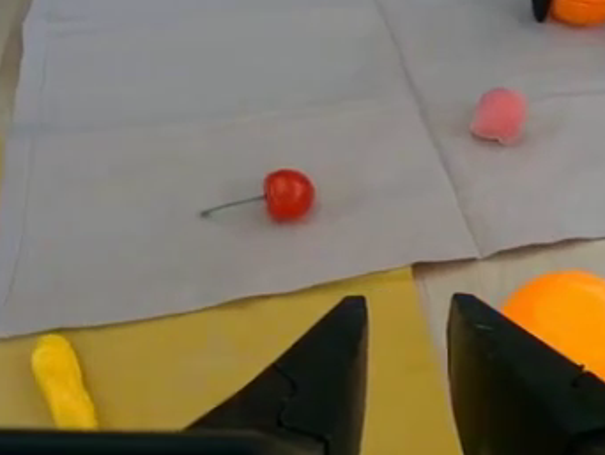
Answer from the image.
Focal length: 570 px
(1) With the picture turned half a revolution, where would the gripper lie relative to the orange ball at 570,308, left or right?
Solution: Right
(2) To centre the orange ball in the next shot, should the wrist yaw left or right?
Solution: Right
(3) Suppose the image is cut in two down the middle and only the left piece is saved. Is the part of the yellow cloth at 165,365 in the saved piece?
Solution: Yes
